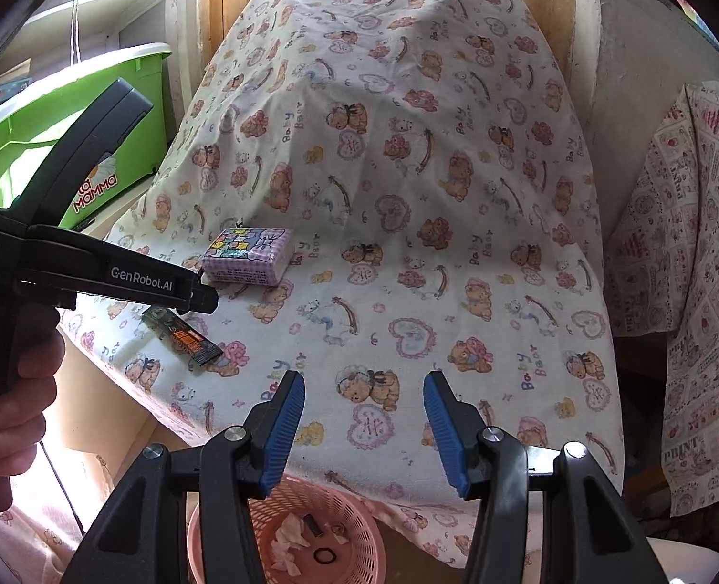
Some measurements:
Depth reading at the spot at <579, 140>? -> 24.7 cm.
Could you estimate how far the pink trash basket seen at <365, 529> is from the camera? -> 26.9 cm.
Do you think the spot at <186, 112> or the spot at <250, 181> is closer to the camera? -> The spot at <250, 181>.
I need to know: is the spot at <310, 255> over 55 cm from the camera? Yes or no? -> No.
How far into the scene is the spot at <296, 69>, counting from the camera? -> 22.3 cm.
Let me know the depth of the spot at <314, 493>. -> 34.2 cm.
